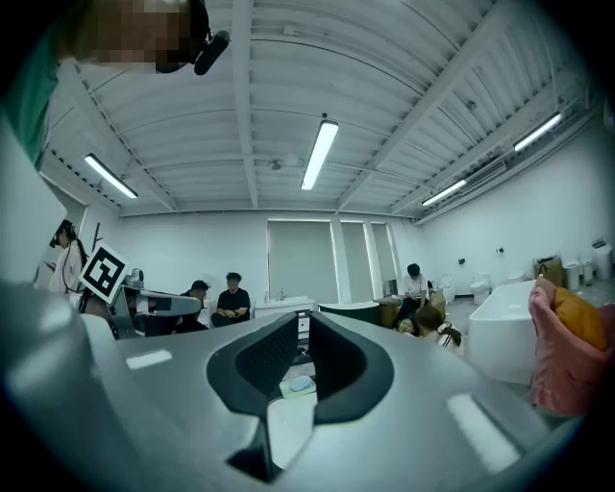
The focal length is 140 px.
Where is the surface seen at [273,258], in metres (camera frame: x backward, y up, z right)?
(-2.984, -0.346, -0.622)

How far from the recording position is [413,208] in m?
3.499

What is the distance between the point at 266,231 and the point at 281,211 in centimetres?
56.2

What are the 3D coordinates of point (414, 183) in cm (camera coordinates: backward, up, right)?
(-227.1, 111.2, 212.0)

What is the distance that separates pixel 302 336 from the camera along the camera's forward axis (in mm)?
2151

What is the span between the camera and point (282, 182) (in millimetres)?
2462

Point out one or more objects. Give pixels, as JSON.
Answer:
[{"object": "soap dish", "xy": [300, 385]}]

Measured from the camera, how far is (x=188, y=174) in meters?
1.876

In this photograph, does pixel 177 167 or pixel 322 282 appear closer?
pixel 177 167

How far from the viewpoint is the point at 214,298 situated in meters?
2.454

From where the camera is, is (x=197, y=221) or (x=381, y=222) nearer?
(x=197, y=221)

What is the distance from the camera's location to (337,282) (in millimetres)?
3128

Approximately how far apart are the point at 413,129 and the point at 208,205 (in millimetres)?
3631

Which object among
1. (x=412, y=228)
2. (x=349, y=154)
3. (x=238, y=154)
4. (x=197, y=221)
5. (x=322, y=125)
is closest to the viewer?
(x=322, y=125)

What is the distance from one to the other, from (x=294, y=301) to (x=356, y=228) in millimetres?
2339

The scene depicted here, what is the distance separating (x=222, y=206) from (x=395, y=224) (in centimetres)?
442.2

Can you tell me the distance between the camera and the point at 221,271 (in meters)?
2.620

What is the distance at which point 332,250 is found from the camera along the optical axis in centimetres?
331.8
